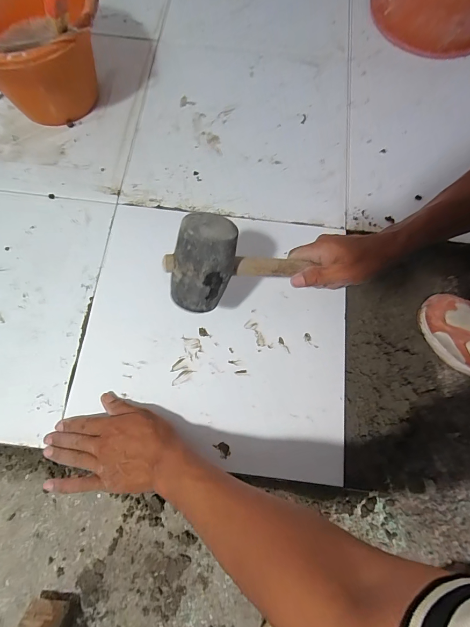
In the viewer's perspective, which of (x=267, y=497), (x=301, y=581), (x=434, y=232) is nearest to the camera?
(x=301, y=581)

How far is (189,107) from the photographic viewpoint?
24.57 inches

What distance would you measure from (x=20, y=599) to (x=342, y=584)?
0.47 metres

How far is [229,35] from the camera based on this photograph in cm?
68.2

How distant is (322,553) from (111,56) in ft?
2.89

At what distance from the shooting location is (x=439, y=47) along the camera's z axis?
678mm

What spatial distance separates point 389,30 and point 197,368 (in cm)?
83.7

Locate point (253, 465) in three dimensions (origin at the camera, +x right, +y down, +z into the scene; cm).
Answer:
(2.5, 21.0, 44.3)

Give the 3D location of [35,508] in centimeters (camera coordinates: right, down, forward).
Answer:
(-29.2, 28.4, 45.1)

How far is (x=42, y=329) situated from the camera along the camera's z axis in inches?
18.92

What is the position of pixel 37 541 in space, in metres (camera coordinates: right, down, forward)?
(-0.281, 0.324, 0.441)

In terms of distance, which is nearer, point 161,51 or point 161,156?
point 161,156

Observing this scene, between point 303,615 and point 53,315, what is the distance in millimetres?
474

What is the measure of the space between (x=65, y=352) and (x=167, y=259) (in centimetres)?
24.6

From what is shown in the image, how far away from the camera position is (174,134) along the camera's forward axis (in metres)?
0.60

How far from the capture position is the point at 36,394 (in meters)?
0.46

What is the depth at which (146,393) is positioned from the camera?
46.1 cm

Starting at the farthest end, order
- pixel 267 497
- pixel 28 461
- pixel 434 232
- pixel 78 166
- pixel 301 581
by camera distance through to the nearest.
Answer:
1. pixel 78 166
2. pixel 28 461
3. pixel 434 232
4. pixel 267 497
5. pixel 301 581

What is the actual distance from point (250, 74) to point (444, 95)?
415 millimetres

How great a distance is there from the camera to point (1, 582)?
1.400 ft

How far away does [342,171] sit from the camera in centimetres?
58.9

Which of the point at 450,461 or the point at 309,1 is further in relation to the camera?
the point at 309,1

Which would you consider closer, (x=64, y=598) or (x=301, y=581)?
(x=301, y=581)
